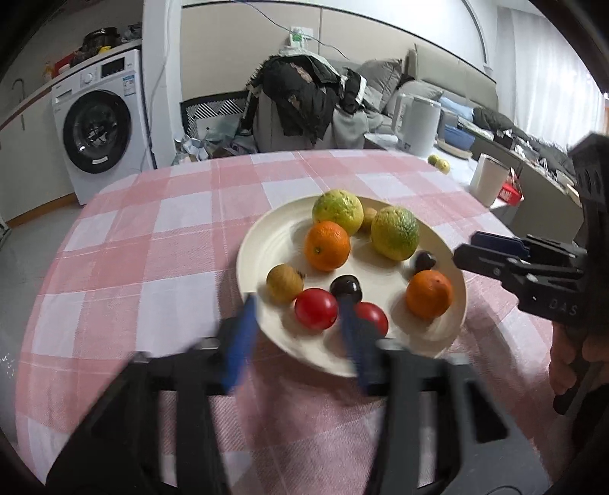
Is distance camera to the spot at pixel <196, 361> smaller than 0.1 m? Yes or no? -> Yes
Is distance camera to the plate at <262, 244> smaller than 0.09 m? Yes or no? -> No
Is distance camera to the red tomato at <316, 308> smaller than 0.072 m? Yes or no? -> No
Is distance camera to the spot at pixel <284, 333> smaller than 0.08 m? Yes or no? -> No
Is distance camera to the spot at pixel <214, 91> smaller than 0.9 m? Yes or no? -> No
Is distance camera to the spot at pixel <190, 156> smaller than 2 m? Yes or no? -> Yes
